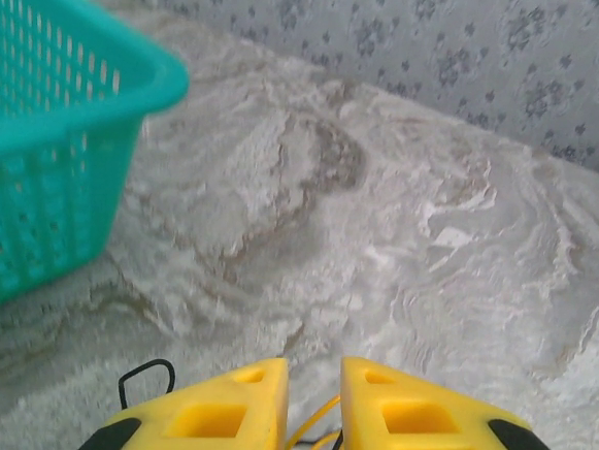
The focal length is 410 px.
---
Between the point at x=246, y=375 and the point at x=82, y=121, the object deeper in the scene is the point at x=82, y=121.
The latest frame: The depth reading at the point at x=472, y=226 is 30.9 centimetres.
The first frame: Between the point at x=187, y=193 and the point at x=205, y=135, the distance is 7.7 centimetres.
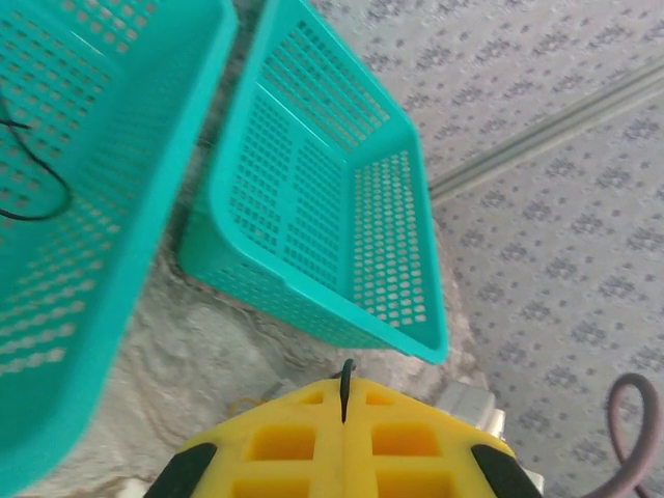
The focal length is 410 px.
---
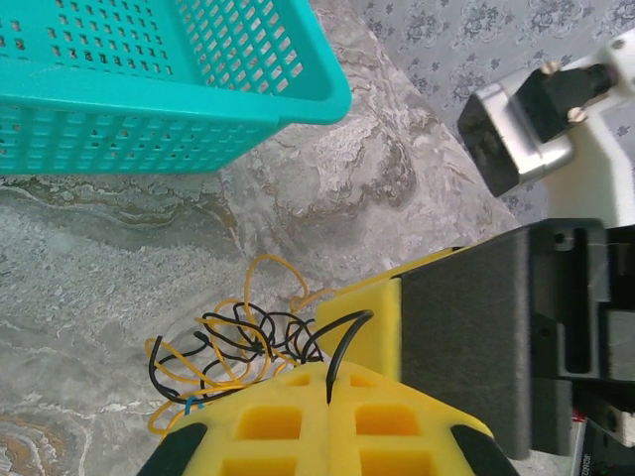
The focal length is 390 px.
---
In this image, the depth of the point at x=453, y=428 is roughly 6.2 centimetres.
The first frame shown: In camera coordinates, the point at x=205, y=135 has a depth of 32.9 centimetres.
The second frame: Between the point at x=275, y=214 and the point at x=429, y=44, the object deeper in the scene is the point at x=429, y=44.
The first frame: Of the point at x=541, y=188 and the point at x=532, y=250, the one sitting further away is the point at x=541, y=188.
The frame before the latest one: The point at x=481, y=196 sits 82.5 centimetres from the camera.
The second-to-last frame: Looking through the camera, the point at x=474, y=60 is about 57.7 centimetres away.
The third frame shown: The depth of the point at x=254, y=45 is 25.7 centimetres.
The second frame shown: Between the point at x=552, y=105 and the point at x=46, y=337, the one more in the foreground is the point at x=46, y=337.
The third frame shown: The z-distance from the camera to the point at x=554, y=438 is 10.1 centimetres.
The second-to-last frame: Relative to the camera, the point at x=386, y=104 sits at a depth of 52.8 centimetres.
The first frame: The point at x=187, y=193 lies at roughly 27.1 centimetres from the camera.
